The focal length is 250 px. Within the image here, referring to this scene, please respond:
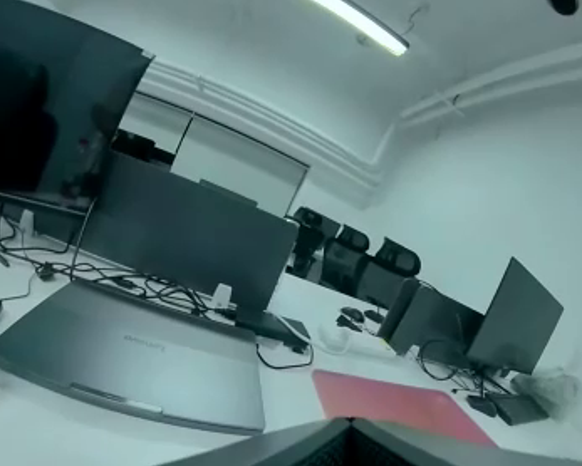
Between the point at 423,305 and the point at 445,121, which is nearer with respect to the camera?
the point at 423,305

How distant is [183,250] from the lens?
1.905 feet

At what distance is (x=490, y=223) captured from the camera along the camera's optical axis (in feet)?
5.165

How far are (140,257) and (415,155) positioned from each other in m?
3.436

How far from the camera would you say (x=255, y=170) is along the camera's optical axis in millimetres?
3706

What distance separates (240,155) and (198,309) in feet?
11.245

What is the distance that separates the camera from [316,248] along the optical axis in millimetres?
2896

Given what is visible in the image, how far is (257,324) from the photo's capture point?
1.768 ft

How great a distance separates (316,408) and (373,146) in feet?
11.979

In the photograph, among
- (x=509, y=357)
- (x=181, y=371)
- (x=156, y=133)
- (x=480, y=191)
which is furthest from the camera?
(x=156, y=133)

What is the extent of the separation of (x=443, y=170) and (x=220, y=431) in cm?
292.7

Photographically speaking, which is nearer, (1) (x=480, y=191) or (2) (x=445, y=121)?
(1) (x=480, y=191)

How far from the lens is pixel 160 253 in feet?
1.883

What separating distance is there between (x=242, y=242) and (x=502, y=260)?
1.705 m

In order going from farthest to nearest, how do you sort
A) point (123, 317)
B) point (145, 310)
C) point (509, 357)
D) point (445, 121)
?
point (445, 121) → point (509, 357) → point (145, 310) → point (123, 317)

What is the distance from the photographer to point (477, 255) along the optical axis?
157.4 centimetres

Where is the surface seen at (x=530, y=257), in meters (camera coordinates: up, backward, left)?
(-0.071, -1.150, -1.479)

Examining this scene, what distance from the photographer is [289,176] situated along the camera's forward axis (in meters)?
3.773

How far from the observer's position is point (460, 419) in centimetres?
40.4

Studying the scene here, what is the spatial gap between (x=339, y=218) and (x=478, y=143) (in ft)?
7.061

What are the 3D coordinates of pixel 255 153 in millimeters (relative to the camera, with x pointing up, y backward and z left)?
(1126, -3689, 507)

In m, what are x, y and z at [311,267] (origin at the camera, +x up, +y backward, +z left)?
(-0.409, -3.037, -0.235)

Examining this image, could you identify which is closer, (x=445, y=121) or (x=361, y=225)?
(x=445, y=121)
